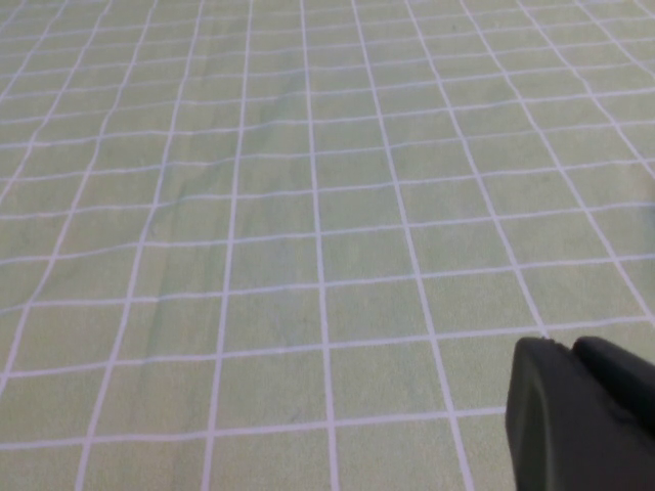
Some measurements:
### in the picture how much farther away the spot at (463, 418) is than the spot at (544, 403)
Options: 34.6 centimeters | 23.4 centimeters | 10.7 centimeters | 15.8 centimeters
15.8 centimeters

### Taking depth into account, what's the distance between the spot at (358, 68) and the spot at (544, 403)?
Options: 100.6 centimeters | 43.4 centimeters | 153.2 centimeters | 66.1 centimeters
43.4 centimeters

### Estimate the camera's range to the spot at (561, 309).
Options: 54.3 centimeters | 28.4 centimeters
28.4 centimeters

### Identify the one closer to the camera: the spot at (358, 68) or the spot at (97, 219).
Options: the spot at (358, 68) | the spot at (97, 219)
the spot at (97, 219)

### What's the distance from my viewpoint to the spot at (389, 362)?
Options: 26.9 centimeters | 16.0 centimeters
26.9 centimeters

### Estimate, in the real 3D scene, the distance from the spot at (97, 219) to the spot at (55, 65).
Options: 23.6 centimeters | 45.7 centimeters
23.6 centimeters

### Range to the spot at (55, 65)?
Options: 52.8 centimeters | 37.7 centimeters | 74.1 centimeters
52.8 centimeters

